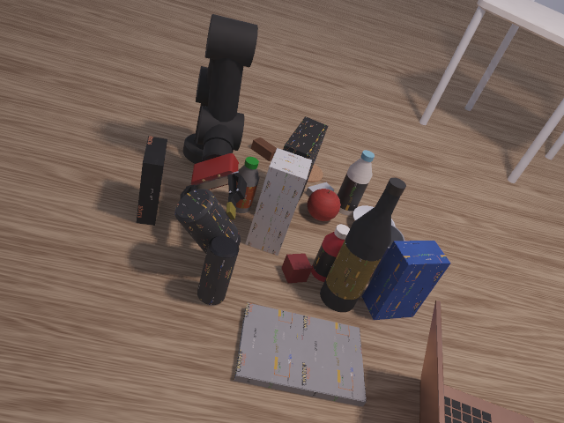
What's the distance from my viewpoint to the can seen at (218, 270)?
roughly 811mm
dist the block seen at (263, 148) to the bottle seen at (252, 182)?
roughly 270mm
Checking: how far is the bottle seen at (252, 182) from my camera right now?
roughly 1046mm
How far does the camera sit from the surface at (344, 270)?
roughly 887mm
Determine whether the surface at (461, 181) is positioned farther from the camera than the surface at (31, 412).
yes
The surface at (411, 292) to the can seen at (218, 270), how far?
roughly 381mm
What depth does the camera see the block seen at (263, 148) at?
roughly 1292mm
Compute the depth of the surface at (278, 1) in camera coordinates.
roughly 2515mm
